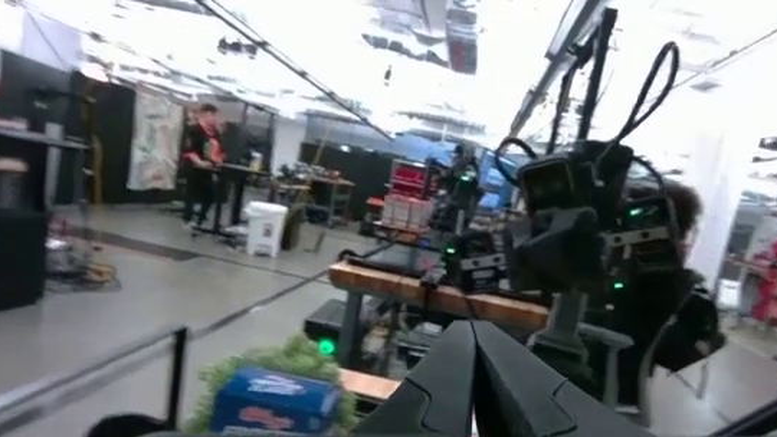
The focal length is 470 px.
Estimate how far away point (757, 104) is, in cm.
400.3
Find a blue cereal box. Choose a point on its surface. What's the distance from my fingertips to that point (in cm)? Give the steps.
Where the fingertips would meet: pixel (476, 344), depth ≈ 11.0 cm
Blue cereal box: pixel (268, 401), depth ≈ 29.4 cm
Ahead = object depth − fingertip depth = 29.4 − 11.0 = 18.4 cm
Right of the fingertips ≈ -11.5 cm
Down from the fingertips ≈ 6.9 cm
Straight-line distance = √(ahead² + right² + down²) = √(18.4² + (-11.5)² + 6.9²) = 22.8 cm
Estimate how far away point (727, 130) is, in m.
4.086
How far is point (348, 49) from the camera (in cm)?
495.2
